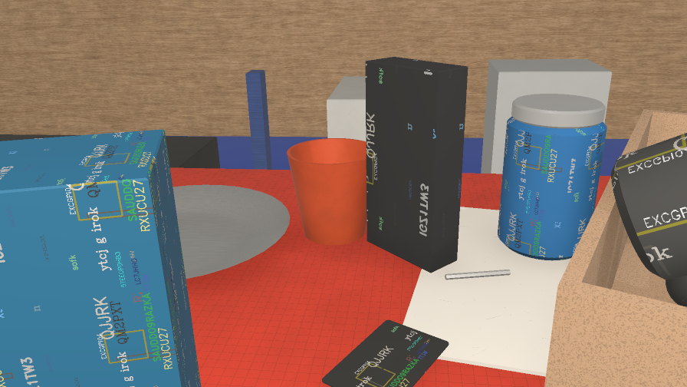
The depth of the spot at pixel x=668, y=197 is 12.7 inches.
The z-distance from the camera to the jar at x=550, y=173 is 19.3 inches.
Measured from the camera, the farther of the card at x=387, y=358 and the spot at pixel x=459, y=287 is the spot at pixel x=459, y=287.
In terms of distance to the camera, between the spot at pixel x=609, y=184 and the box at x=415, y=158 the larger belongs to the box at x=415, y=158.
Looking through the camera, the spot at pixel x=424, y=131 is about 18.5 inches away.
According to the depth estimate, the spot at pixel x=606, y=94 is 90.2 inches from the camera.
